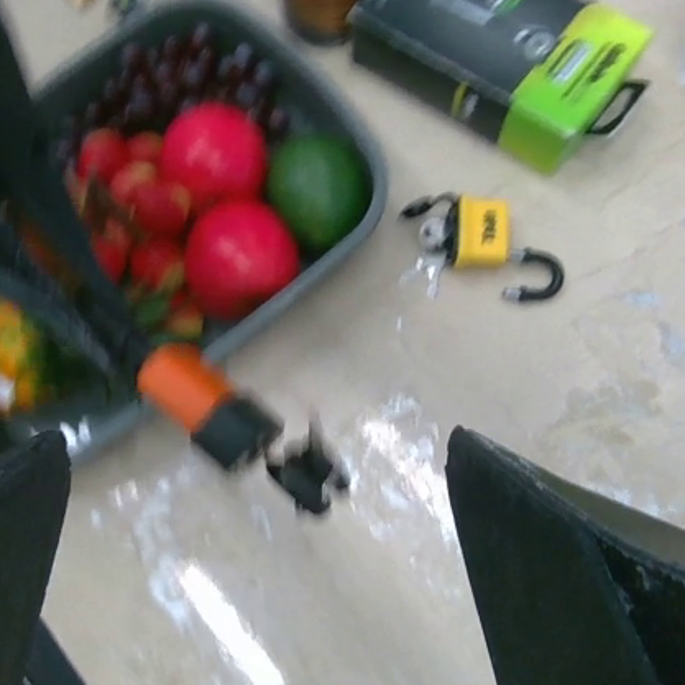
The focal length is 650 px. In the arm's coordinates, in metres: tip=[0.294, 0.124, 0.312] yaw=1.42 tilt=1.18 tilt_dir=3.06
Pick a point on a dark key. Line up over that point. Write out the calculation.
Dark key: at (308, 472)
Where the gripper would land: (286, 472)
Error right in the picture ≈ 0.007 m
Error up in the picture ≈ 0.001 m
Picture right, in the arm's axes = (cos(yaw), sin(yaw)) = (cos(1.42), sin(1.42)) = (0.150, 0.989)
Picture up, in the arm's axes = (-sin(yaw), cos(yaw)) = (-0.989, 0.150)
Move = error right × picture right + error up × picture up = 0.007 × (0.150, 0.989) + 0.001 × (-0.989, 0.150) = (0.000, 0.007) m
New position = tip + move = (0.294, 0.124) + (0.000, 0.007) = (0.294, 0.131) m
Length of the move = √(0.000² + 0.007²) = 0.007 m
Lined up to begin with (within 0.02 m)? 0.007 < 0.02, so yes
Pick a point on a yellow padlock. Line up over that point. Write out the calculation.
Yellow padlock: at (483, 234)
Where the gripper would land: (286, 472)
Error right in the picture ≈ 0.111 m
Error up in the picture ≈ 0.184 m
Picture right, in the arm's axes = (cos(yaw), sin(yaw)) = (cos(1.42), sin(1.42)) = (0.150, 0.989)
Picture up, in the arm's axes = (-sin(yaw), cos(yaw)) = (-0.989, 0.150)
Move = error right × picture right + error up × picture up = 0.111 × (0.150, 0.989) + 0.184 × (-0.989, 0.150) = (-0.165, 0.137) m
New position = tip + move = (0.294, 0.124) + (-0.165, 0.137) = (0.129, 0.261) m
Length of the move = √((-0.165)² + 0.137²) = 0.214 m
Lined up to begin with (within 0.02 m)? 0.214 ≥ 0.02, so no
